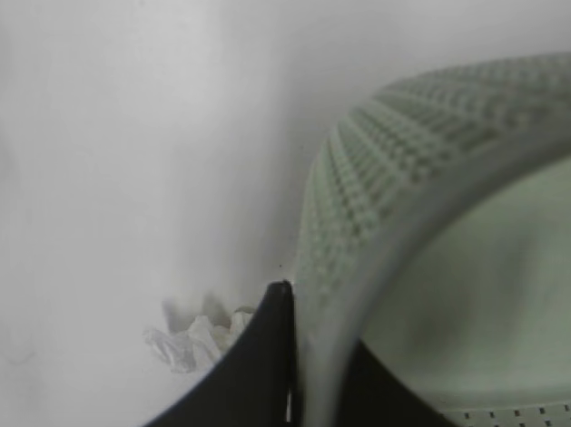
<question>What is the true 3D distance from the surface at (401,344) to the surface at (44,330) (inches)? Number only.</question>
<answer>7.8</answer>
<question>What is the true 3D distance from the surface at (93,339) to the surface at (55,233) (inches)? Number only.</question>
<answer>2.6</answer>
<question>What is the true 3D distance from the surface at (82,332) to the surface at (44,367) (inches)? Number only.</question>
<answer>1.4</answer>
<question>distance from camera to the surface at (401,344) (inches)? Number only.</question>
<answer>7.0</answer>
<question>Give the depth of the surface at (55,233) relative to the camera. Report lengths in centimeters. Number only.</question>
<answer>23.5</answer>
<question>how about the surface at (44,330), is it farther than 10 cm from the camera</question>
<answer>yes</answer>
